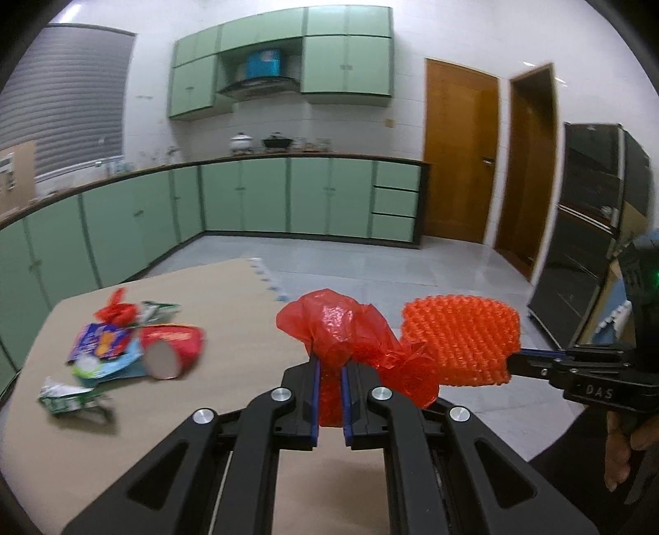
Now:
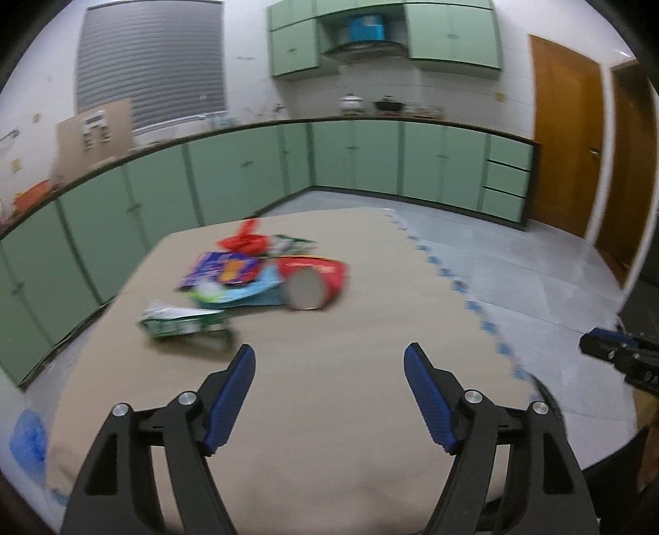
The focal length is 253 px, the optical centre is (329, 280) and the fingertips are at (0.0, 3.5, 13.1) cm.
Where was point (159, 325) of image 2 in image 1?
[52, 403]
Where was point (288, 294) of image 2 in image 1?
[149, 366]
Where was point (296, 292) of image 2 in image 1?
[155, 364]
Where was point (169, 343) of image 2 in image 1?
[64, 419]
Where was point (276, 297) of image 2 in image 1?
[142, 369]
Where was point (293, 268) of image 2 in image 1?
[151, 340]
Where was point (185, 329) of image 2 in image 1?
[71, 407]
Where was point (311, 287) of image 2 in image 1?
[167, 357]
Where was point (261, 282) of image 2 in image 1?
[129, 354]
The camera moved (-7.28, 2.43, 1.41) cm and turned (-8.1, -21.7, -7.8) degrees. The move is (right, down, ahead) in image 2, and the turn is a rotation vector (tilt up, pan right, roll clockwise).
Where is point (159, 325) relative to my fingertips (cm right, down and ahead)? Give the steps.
Match in image 1: (52, 403)
Lens distortion: too large to triangulate
Depth by eye ≈ 23.4 cm
Right of the camera ≈ -19.1 cm
Down from the camera ≈ 5.1 cm
Offset = (right, down, depth) - fingertips = (-19.1, 5.1, 23.4) - (0.0, 3.5, 13.1) = (-19.1, 1.6, 10.3) cm
Would the fingertips close on that exact spot? no
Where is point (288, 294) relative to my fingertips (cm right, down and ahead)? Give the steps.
Match in image 1: (149, 366)
Lens distortion: too large to triangulate
Depth by eye ≈ 28.6 cm
Right of the camera = (x - centre x) * depth / focal length = (288 - 329) * 28.6 / 253 = -4.6 cm
Down from the camera = (y - centre y) * depth / focal length = (294 - 280) * 28.6 / 253 = 1.6 cm
Offset = (right, down, depth) - fingertips = (-4.6, 1.6, 28.6) - (0.0, 3.5, 13.1) = (-4.6, -1.9, 15.5) cm
Would the fingertips close on that exact spot? no
